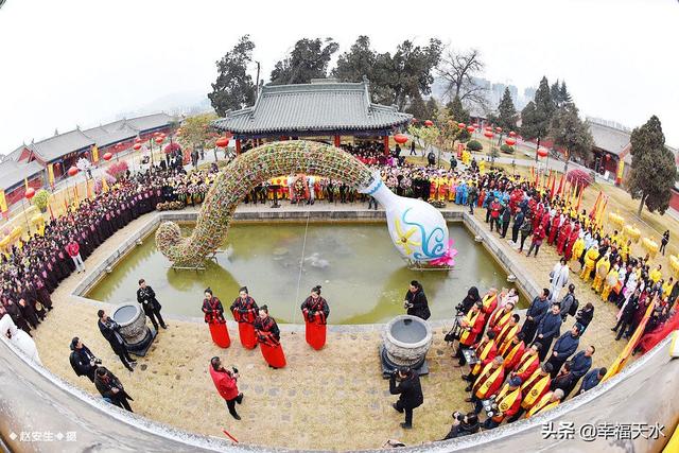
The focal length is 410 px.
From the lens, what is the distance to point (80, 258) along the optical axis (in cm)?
1234

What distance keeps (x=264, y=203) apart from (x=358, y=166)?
7002 millimetres

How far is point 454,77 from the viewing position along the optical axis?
48.4m

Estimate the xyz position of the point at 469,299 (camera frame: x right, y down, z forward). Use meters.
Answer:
(2.65, 1.50, 8.36)

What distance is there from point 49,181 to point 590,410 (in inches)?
1342

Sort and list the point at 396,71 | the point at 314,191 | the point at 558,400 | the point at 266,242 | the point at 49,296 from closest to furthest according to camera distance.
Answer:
the point at 558,400, the point at 49,296, the point at 266,242, the point at 314,191, the point at 396,71

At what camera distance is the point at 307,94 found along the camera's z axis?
955 inches

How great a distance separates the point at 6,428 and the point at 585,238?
12.7 m

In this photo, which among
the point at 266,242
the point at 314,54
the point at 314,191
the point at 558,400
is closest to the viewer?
the point at 558,400

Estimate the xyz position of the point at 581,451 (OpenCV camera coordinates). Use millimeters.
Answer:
(1116, 1035, 1884)

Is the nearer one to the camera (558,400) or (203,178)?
(558,400)

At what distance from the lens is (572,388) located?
6.77 meters

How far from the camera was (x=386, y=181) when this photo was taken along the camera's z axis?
56.2ft

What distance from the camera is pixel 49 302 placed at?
1044 centimetres

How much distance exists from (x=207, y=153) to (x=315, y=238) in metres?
21.7

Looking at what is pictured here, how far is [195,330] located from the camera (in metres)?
9.43

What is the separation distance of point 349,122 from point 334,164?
1065 centimetres

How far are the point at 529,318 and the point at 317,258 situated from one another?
6.83 metres

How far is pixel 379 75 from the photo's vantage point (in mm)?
31797

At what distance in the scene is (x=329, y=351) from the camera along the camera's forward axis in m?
8.66

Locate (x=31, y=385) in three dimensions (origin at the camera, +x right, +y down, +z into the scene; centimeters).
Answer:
(-152, 78, 202)

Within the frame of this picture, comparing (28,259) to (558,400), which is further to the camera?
(28,259)

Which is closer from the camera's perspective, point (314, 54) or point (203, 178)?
point (203, 178)
